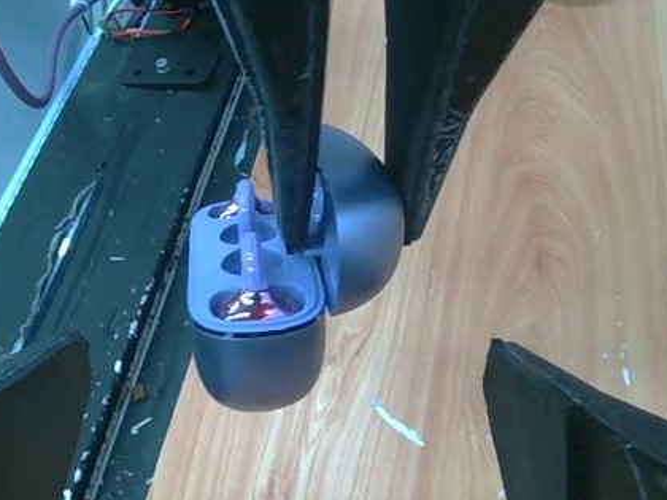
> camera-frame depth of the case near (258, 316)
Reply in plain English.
Looks like 12.6 cm.
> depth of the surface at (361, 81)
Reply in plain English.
Looks like 45.0 cm.
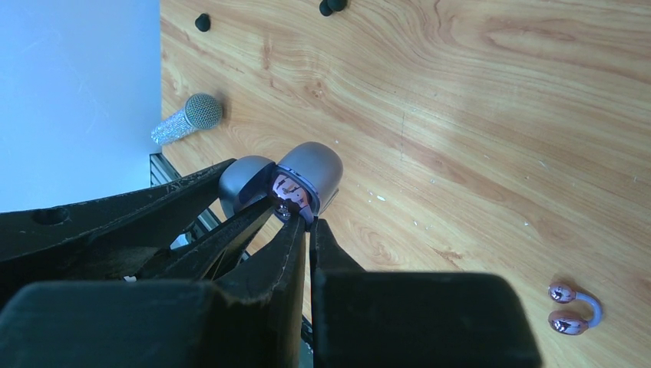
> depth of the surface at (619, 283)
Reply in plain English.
Looks like 18.4 cm.
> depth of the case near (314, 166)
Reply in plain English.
Looks like 13.9 cm.
